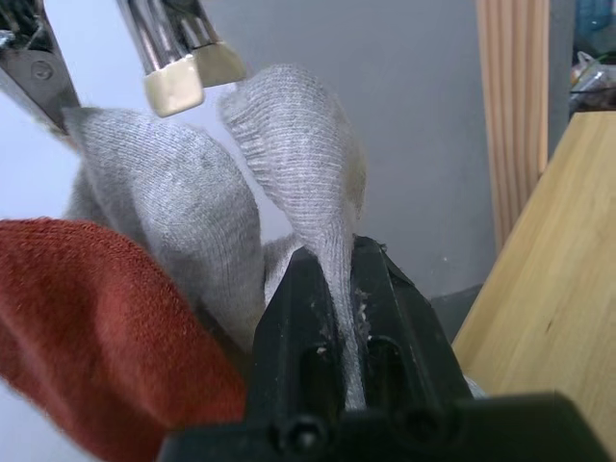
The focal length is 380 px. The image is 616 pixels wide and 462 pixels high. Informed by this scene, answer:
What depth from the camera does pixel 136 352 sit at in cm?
9.4

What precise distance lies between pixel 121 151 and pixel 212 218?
0.101 ft

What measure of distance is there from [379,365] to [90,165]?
0.08m

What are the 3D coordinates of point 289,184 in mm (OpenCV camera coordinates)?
(-5, -9, 78)

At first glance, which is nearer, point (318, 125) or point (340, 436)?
point (340, 436)

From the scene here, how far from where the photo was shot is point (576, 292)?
24.4 centimetres

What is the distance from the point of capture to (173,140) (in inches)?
3.99

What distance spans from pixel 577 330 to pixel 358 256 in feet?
0.71

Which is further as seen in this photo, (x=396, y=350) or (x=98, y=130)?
(x=98, y=130)

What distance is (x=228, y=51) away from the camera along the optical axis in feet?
0.30

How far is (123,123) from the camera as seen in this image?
0.10 meters

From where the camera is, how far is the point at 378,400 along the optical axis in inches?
2.53

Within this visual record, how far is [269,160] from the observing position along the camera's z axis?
78 millimetres

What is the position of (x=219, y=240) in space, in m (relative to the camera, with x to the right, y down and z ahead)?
(-0.022, 0.003, 0.093)

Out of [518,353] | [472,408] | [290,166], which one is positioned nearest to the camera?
[472,408]

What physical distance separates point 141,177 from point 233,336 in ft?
0.16

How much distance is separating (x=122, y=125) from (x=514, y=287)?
258 mm

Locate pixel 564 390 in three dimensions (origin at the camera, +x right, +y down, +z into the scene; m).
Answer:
(0.138, 0.089, 0.207)

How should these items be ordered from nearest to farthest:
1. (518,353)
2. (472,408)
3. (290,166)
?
1. (472,408)
2. (290,166)
3. (518,353)

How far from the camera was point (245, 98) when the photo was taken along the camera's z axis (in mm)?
79

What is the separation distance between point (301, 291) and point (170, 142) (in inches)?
2.27

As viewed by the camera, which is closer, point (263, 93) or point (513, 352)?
point (263, 93)

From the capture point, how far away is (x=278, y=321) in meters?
0.07
